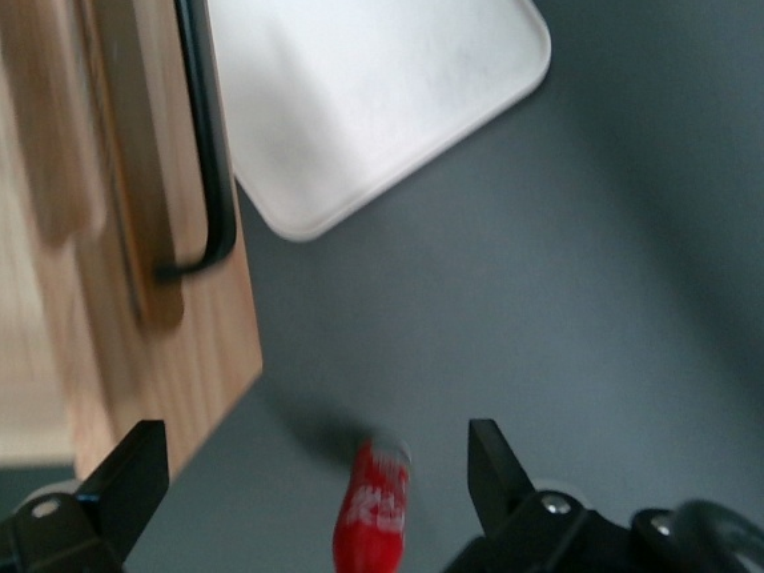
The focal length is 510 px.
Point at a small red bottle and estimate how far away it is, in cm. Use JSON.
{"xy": [372, 513], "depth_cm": 36.9}
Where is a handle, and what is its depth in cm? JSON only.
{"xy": [208, 133], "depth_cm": 17.0}
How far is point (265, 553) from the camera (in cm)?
52.1
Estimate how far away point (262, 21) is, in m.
0.424
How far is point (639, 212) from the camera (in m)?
0.403
